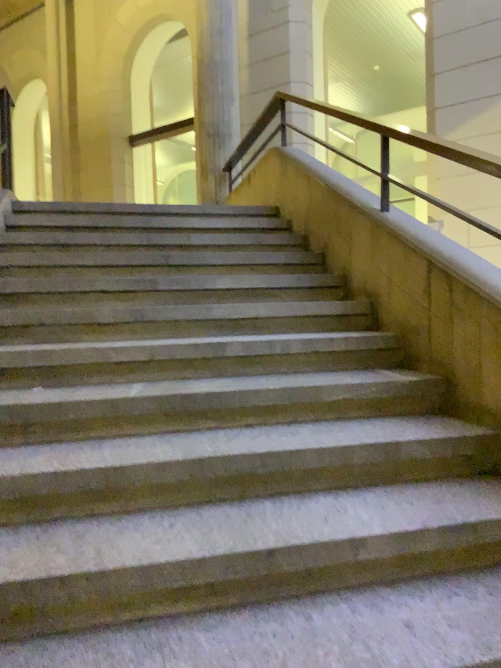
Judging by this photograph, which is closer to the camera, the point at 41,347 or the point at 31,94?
the point at 41,347

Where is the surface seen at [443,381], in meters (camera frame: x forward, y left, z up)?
(2.23, -0.78, -0.22)

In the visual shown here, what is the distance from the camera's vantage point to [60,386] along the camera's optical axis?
80.8 inches

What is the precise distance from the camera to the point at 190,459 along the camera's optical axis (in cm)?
166

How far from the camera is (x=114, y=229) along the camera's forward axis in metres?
3.61

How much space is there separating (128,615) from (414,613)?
0.69 m

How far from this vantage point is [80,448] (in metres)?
1.69

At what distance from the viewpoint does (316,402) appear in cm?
214

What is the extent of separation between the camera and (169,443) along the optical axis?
1.71 meters

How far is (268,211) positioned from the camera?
4.28m

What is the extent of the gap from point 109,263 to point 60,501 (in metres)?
1.71

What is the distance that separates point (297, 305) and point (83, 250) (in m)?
1.32

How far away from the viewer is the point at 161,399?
2.00 metres

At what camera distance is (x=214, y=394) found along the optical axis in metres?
2.05

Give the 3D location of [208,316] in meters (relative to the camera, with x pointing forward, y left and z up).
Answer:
(2.65, 0.19, 0.05)

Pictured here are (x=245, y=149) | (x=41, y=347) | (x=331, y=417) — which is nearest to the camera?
(x=331, y=417)

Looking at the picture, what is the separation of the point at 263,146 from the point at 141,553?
4015 mm

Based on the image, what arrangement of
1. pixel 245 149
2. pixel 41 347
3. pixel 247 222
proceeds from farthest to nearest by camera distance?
pixel 245 149 → pixel 247 222 → pixel 41 347

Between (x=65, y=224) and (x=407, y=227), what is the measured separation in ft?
7.15

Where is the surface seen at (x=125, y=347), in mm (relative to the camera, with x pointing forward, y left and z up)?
(2320, 520, -85)

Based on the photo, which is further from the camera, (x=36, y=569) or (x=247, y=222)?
(x=247, y=222)

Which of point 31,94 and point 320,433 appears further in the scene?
point 31,94

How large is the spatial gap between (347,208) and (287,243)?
69 centimetres
